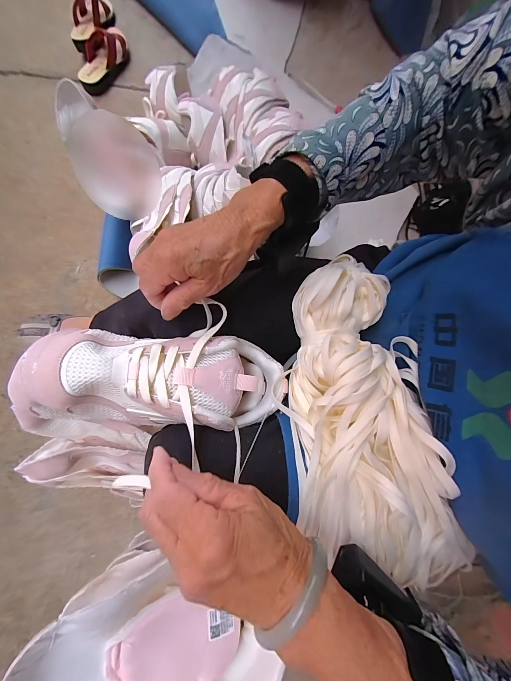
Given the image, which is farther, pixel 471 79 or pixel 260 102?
pixel 260 102

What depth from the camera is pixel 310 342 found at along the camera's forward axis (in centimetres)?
29.9

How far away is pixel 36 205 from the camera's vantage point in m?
0.75

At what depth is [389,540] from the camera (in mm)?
250

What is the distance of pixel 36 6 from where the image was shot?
3.252 ft

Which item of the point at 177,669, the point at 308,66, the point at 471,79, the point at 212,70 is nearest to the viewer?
the point at 471,79

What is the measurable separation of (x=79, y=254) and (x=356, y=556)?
844 millimetres

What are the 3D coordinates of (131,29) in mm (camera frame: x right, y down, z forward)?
(-429, -1067, 958)

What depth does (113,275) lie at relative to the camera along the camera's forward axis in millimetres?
654

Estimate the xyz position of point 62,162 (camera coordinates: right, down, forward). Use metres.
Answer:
(-0.540, -0.496, 0.764)

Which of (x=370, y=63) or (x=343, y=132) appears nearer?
(x=343, y=132)

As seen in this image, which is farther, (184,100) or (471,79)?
(184,100)

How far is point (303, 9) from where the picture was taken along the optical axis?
111.6 centimetres

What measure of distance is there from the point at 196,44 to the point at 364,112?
129.4 cm

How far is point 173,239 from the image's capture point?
0.24 meters

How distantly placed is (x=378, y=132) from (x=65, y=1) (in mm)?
1547

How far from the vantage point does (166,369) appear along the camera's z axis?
0.26 meters

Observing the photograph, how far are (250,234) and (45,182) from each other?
0.86 meters

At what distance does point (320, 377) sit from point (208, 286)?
0.451ft

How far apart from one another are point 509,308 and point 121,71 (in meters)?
1.25

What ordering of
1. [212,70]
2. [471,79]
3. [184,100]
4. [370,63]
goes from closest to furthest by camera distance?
[471,79]
[184,100]
[212,70]
[370,63]

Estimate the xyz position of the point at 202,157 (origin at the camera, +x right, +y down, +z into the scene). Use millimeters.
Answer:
(-115, -388, 598)

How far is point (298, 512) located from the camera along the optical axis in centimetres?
26.0
